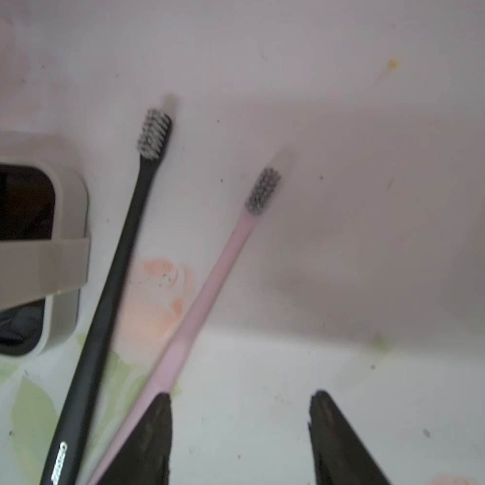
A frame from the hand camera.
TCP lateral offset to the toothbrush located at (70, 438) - 8 cm left.
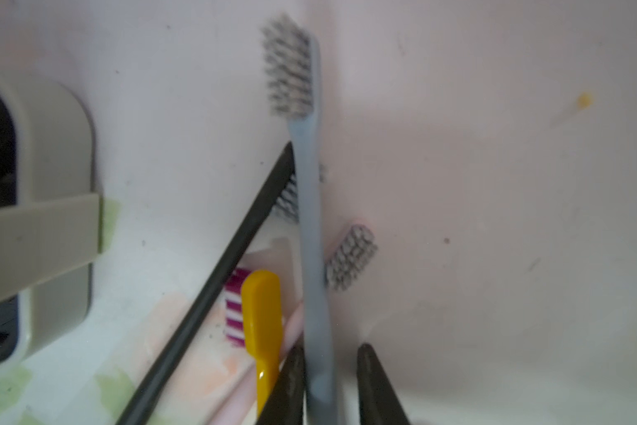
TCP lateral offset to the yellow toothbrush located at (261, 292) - 2 cm left.
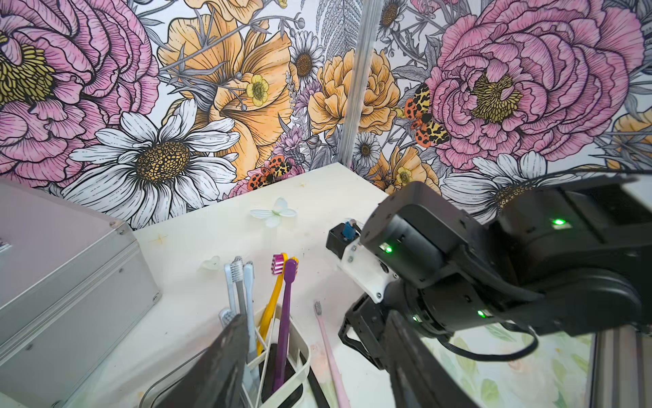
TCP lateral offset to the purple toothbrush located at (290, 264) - 3 cm left.
